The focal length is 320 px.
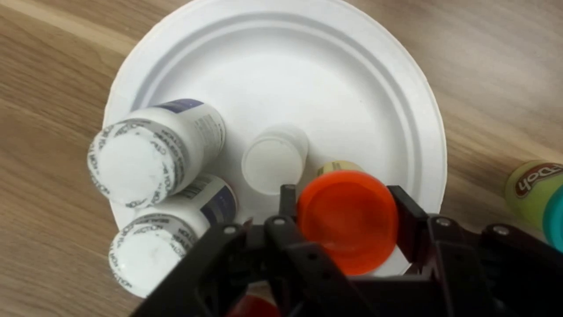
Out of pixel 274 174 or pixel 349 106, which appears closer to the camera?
pixel 274 174

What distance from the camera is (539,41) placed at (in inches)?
7.34

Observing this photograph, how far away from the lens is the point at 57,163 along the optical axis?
0.240 meters

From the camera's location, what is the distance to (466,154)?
8.06 inches

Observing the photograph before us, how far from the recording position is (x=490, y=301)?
7.6 centimetres

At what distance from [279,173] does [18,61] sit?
0.207 metres

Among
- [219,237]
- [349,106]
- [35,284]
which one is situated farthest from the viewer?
[35,284]

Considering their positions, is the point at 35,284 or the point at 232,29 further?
the point at 35,284

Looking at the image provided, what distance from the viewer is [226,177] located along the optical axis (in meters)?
0.225

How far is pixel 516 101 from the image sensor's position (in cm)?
19.5

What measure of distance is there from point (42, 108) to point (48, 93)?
12 mm

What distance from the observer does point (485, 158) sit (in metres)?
0.204

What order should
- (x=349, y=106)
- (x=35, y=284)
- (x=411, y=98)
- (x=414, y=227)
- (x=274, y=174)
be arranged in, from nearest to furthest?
(x=414, y=227), (x=274, y=174), (x=411, y=98), (x=349, y=106), (x=35, y=284)

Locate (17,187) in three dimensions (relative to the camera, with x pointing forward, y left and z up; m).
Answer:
(0.248, 0.204, -0.021)

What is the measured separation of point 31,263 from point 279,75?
25.2 centimetres

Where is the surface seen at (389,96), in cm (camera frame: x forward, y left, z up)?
(19.1, -6.3, 3.8)

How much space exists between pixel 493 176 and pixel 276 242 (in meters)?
0.167

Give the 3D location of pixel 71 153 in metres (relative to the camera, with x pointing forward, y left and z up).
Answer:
(0.237, 0.155, 0.005)

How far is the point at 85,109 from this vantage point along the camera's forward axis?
22.8 centimetres

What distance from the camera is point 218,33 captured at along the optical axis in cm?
19.2

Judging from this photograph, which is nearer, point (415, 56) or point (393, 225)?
point (393, 225)

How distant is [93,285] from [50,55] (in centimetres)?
17.7

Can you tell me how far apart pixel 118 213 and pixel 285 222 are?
0.150 meters
